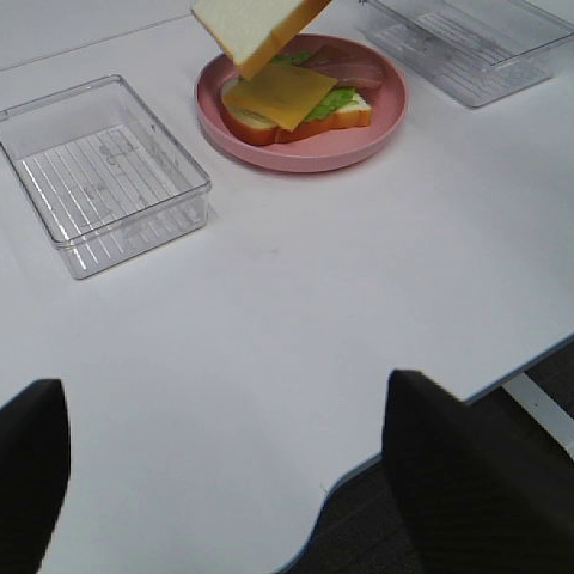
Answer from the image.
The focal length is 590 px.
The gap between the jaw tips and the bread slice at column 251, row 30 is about 43.6 cm.
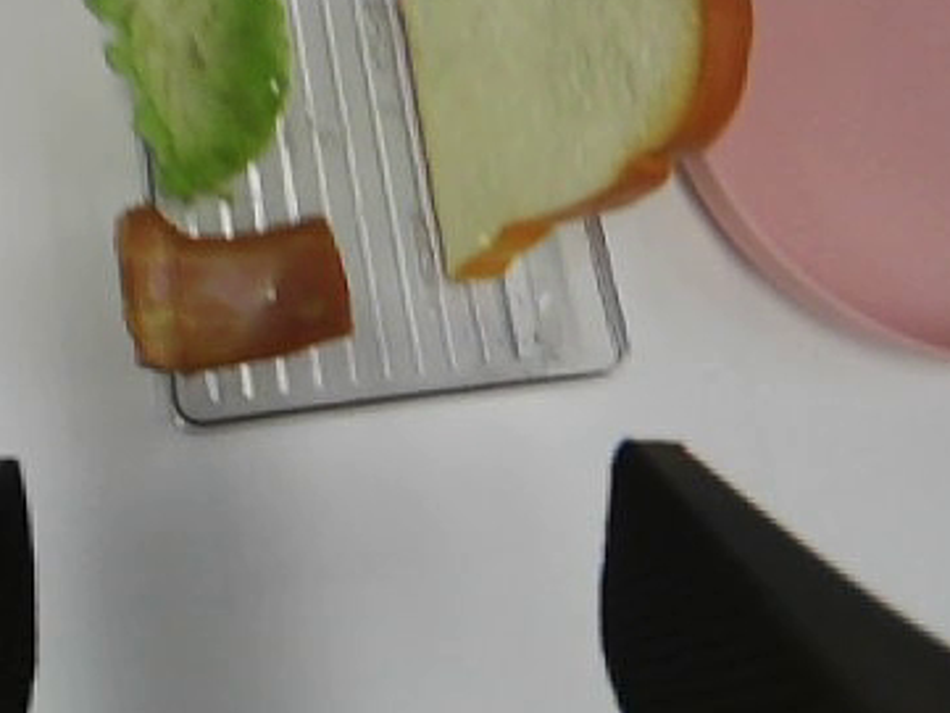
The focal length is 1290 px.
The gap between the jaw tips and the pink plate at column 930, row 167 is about 41.2 cm.
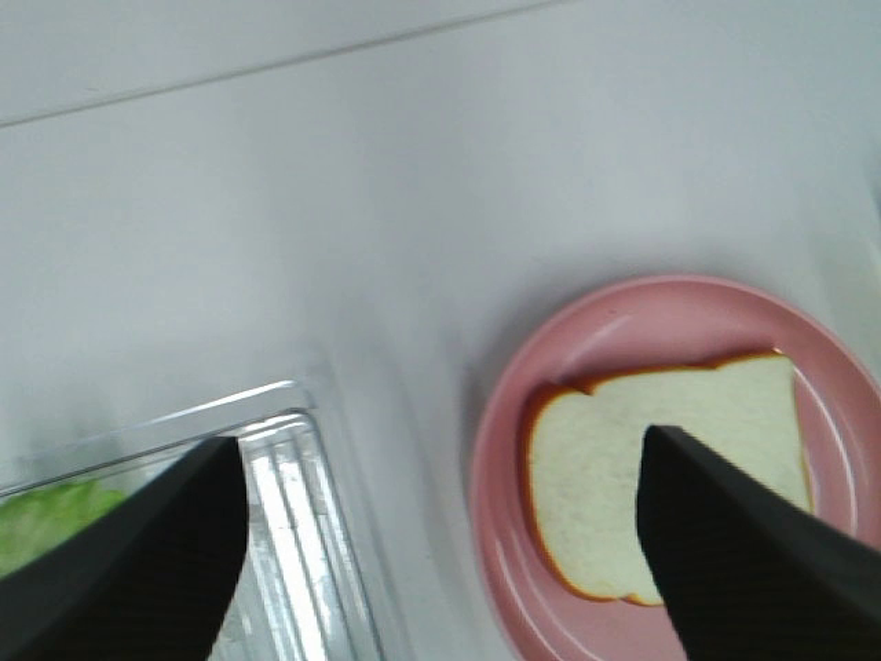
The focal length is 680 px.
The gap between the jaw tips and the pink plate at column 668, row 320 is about 24.4 cm.
